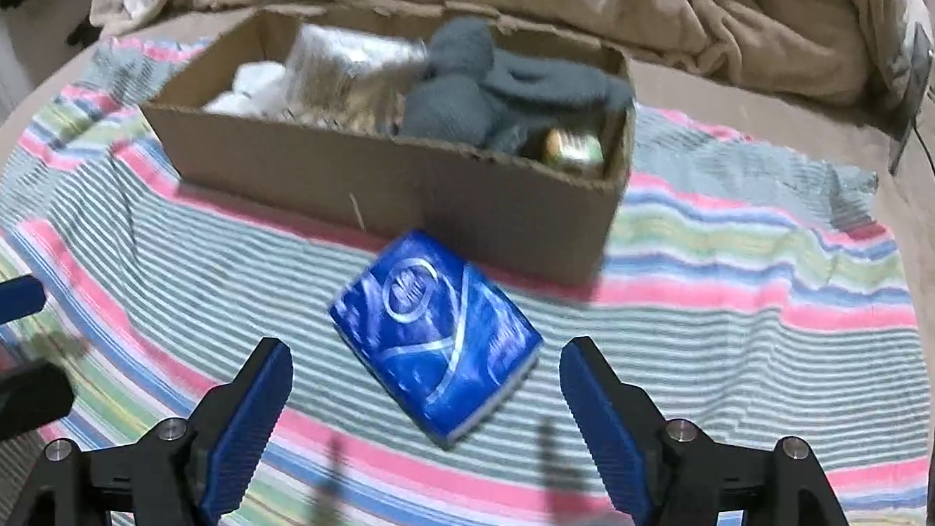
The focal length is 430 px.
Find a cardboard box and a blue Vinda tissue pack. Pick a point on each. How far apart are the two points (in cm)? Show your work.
Cardboard box: at (512, 214), depth: about 16.5 cm
Blue Vinda tissue pack: at (426, 322), depth: about 16.5 cm
Offset in the image plane: about 5.3 cm
Depth offset = 16.5 - 16.5 = 0.0 cm
Total distance = sqrt(offset in the image plane^2 + depth offset^2) = sqrt(5.3^2 + 0.0^2) = 5.3 cm
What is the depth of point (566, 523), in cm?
12.5
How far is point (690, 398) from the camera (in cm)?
14.6
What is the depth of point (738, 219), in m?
0.21
